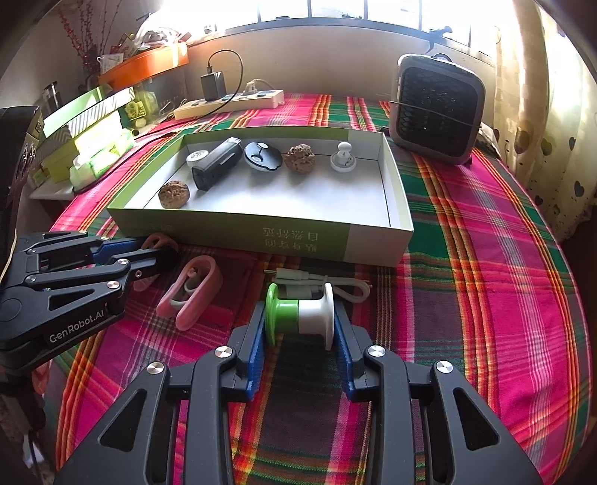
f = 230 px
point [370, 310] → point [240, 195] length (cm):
14.6
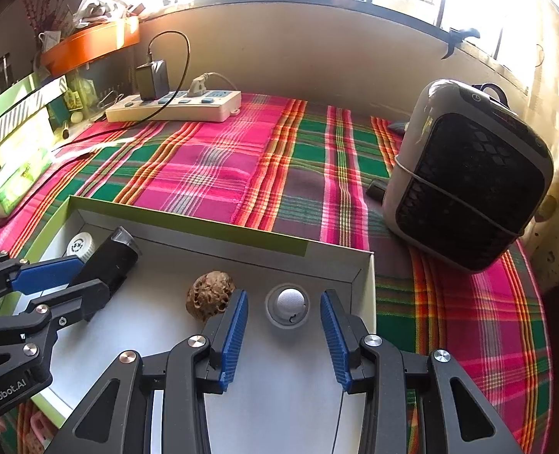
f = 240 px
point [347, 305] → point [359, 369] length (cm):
7.2
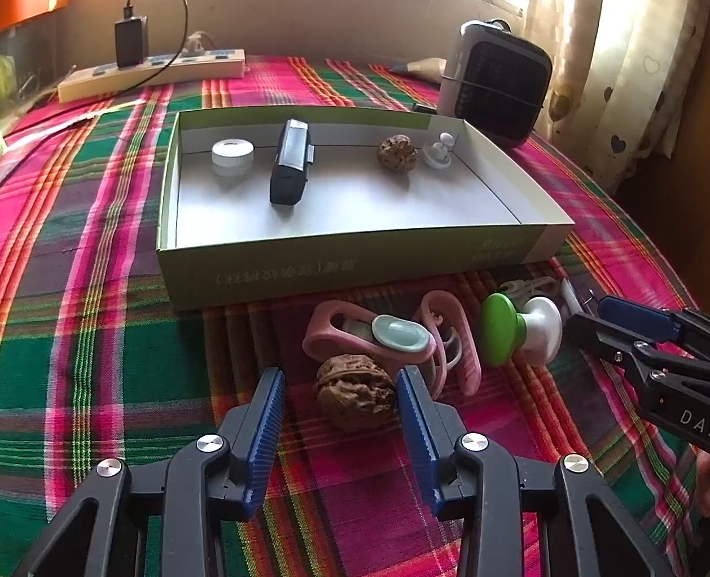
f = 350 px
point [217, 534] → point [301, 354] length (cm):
8.8
